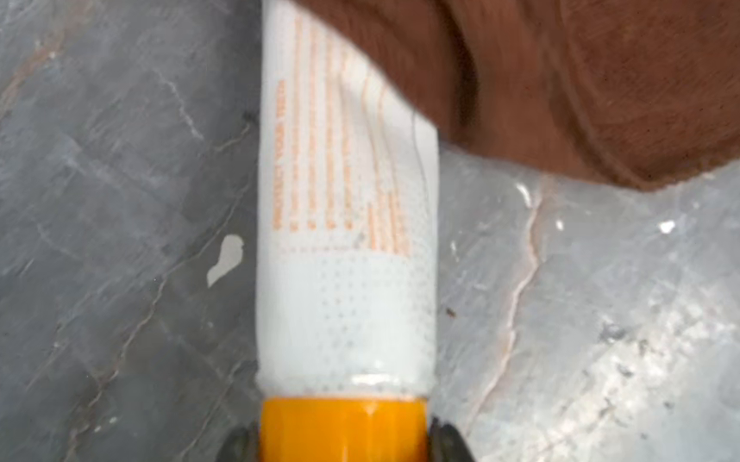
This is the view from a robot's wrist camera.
Input: Depth order question: does the surface at (471, 340) come after the white toothpaste tube at (345, 228) going away from the camera? (yes/no)
Output: yes
Input: depth of the surface at (304, 427)
Output: approximately 0.088 m
Input: Depth estimate for the surface at (75, 383), please.
Output: approximately 0.129 m
Input: Quick one: the surface at (371, 140) or the surface at (734, 401), which is farther out from the camera?
Output: the surface at (734, 401)
